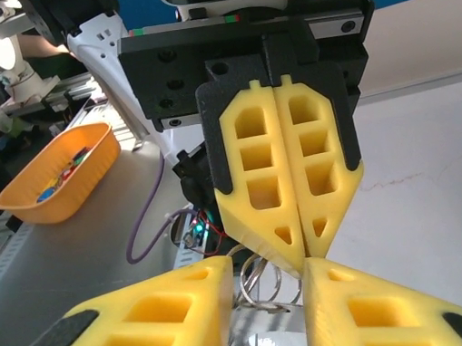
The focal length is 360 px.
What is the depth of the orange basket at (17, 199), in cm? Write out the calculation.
Real size ≈ 23.1 cm
Edge pixels: (21, 218), (111, 129)
Size in the image = √((111 − 21)² + (218 − 129)²) = 127 px
Distance = focal length × real size / size in the image = 360 × 23.1 / 127 = 65.5 cm
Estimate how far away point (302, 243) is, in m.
0.110
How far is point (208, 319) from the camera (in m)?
0.063
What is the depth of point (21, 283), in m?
0.574
